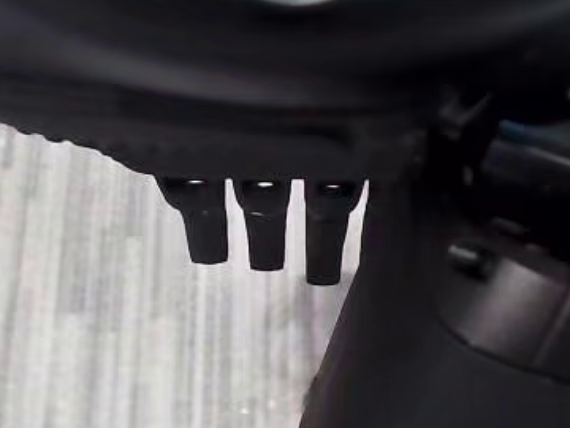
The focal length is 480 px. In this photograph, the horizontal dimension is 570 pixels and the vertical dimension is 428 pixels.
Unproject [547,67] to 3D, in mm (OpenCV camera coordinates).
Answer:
(29, -16, 54)

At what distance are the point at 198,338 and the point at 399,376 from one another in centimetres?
55.9

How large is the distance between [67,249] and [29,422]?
0.725 ft

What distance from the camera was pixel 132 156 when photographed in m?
0.079

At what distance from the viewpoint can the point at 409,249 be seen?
71 millimetres

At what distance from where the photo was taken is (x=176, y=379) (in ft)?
1.917

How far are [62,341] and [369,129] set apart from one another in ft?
2.119

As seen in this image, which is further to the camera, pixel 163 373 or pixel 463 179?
pixel 163 373

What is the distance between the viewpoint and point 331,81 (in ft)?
0.181

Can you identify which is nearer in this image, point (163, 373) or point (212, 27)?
point (212, 27)

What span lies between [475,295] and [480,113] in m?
0.024

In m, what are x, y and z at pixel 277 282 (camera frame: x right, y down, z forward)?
(-0.011, 0.091, 0.613)

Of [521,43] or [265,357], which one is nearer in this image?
[521,43]

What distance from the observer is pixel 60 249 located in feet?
2.119

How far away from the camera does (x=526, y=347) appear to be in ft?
0.200

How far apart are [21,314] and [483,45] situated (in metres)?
0.692

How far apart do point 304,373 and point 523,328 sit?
1.793 ft

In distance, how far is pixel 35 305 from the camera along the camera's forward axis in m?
0.626

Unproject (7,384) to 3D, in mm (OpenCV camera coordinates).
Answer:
(-349, 216, 599)

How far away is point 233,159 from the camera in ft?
0.244

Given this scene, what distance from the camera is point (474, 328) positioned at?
0.204 ft
